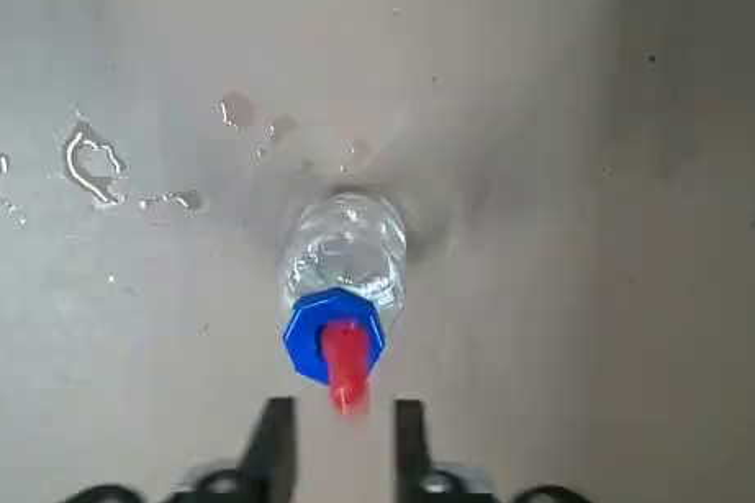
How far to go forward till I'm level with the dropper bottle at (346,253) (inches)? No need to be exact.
4 inches
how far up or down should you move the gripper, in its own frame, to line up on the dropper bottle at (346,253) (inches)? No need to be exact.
up 1 inch
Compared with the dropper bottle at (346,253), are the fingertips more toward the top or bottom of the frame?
bottom
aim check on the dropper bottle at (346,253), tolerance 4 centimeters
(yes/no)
yes
